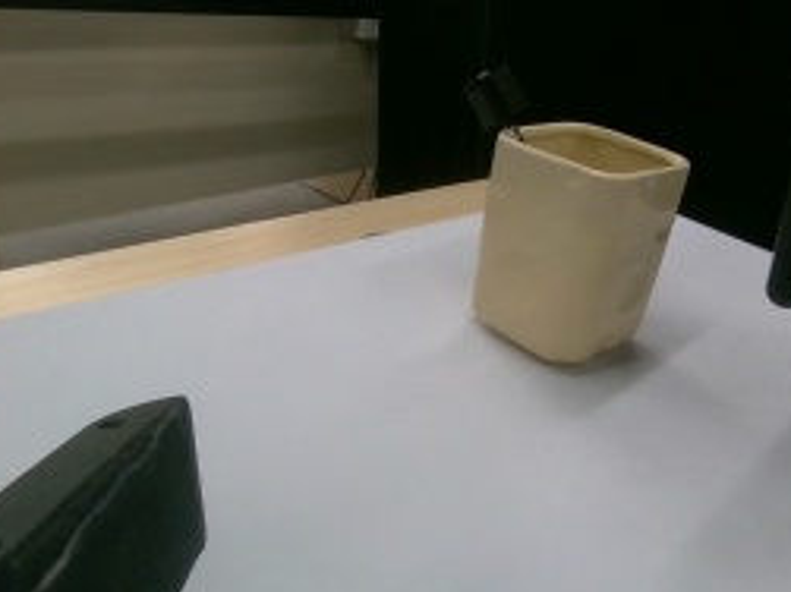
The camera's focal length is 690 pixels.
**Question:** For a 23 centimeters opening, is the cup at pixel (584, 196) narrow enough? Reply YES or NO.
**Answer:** YES.

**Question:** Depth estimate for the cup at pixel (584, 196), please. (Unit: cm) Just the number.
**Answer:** 31.7

